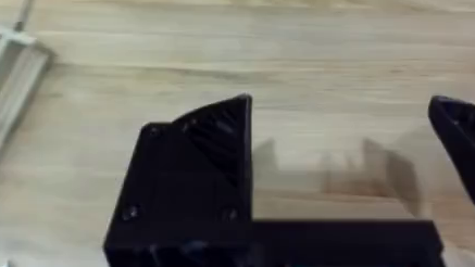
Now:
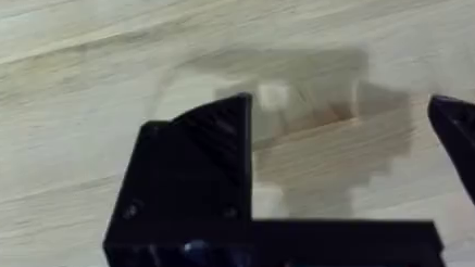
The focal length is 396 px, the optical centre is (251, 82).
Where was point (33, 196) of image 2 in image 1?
[103, 176]
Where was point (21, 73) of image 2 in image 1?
[133, 76]
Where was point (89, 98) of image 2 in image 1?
[177, 111]
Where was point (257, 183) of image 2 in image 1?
hidden
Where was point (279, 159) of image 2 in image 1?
[317, 213]
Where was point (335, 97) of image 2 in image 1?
[381, 175]
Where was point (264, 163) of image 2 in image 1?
[302, 212]
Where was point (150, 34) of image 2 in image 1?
[241, 77]
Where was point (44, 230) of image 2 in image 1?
[100, 207]
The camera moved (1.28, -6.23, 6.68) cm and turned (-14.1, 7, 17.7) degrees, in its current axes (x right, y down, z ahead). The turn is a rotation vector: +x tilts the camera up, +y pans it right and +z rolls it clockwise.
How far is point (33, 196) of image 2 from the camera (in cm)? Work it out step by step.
Match in image 1: (103, 176)
Lens distortion: small
With the camera's turn undone = (103, 176) rotated by (14.1, -7, -17.7) degrees = (75, 128)
Disparity in y = 128 - 196 = -68 px
Pixels from centre = 128 - 82 = 46 px
Depth = (focal length × move down - pixels from centre × move ahead) / disparity = (396 × (-6.23) - 46 × 6.68) / (-68) = (-2467.08 - 307.28) / (-68) = -2774.36 / (-68) = 40.8 cm
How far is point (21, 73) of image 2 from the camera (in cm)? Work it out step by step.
Match in image 1: (133, 76)
Lens distortion: small
With the camera's turn undone = (133, 76) rotated by (14.1, -7, -17.7) degrees = (64, 22)
Disparity in y = 22 - 73 = -51 px
Pixels from centre = 22 - 82 = -60 px
Depth = (focal length × move down - pixels from centre × move ahead) / disparity = (396 × (-6.23) - (-60) × 6.68) / (-51) = (-2467.08 - (-400.8)) / (-51) = -2066.28 / (-51) = 40.5 cm
